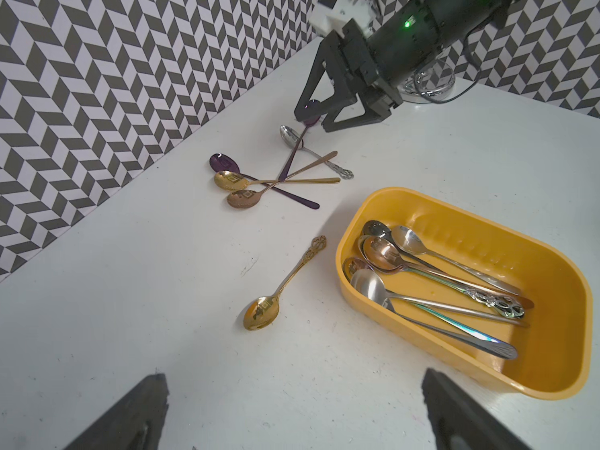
Q: Destination is the gold spoon at x=261, y=313. Moving the dark purple spoon at x=221, y=162 there: closer to the camera or farther from the camera?
A) farther
B) closer
A: B
Q: For reaching the dark purple spoon at x=221, y=162, does the gold spoon at x=261, y=313 go up or down in the picture?
A) down
B) up
A: B
Q: As pictured, is the dark purple spoon at x=221, y=162 to the left or the right of the gripper fingers?
A) left
B) right
A: A
Q: Is the gold spoon at x=261, y=313 to the left of the tool center point of the end effector?
A) Yes
B) No
A: A
